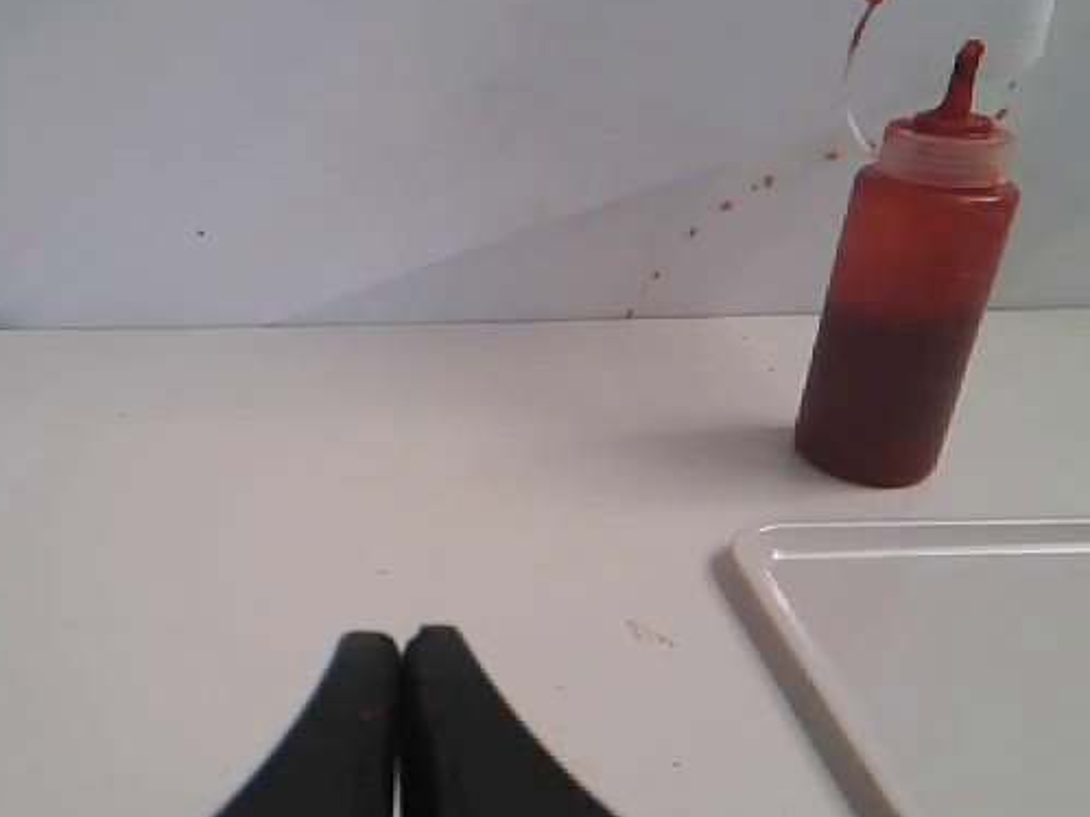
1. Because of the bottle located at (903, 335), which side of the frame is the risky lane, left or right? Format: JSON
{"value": "right"}
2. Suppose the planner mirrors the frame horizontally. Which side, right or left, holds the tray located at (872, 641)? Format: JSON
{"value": "left"}
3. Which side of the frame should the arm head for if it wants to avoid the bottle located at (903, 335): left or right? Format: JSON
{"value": "left"}
